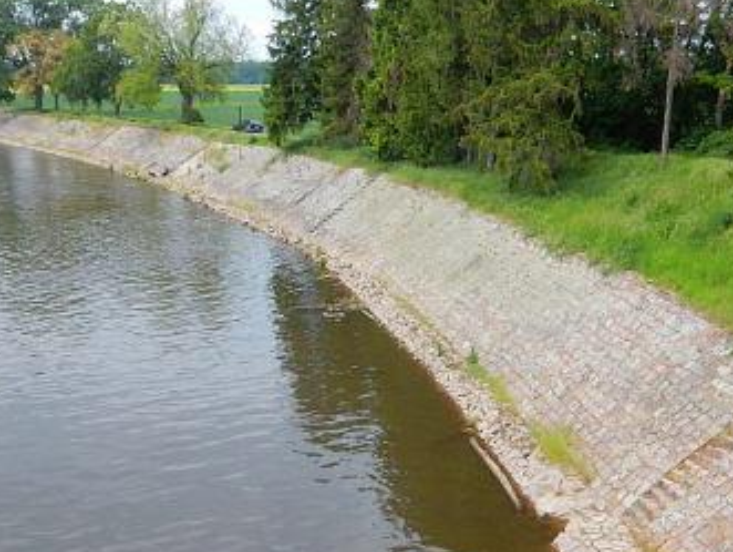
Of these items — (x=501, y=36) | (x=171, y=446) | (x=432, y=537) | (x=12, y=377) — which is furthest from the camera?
(x=501, y=36)

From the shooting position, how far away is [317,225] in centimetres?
4688

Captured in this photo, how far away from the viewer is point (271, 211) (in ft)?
175

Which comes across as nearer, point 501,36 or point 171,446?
point 171,446

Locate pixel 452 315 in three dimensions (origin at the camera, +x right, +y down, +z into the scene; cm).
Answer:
(291, 136, 3012)

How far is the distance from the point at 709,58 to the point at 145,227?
3002cm

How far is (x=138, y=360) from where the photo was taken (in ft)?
90.0

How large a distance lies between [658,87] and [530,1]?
24.5 ft

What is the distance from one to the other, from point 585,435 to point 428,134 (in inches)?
1094

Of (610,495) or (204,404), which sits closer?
(610,495)

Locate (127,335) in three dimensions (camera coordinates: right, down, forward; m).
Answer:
(-7.90, 2.02, 30.05)

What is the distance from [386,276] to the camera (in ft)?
121

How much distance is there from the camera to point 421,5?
41.5 meters

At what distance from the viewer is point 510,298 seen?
92.9ft

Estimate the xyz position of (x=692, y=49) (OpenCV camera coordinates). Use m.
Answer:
(13.93, -9.60, 38.98)

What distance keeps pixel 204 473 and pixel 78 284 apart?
66.1 feet

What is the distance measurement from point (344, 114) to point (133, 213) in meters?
14.2

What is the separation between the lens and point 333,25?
185 ft

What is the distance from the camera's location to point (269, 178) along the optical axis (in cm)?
5767

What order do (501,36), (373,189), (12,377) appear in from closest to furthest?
(12,377) → (501,36) → (373,189)

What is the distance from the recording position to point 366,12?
55491 mm

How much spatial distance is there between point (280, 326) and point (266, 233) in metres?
18.5

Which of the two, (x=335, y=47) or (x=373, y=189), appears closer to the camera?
(x=373, y=189)
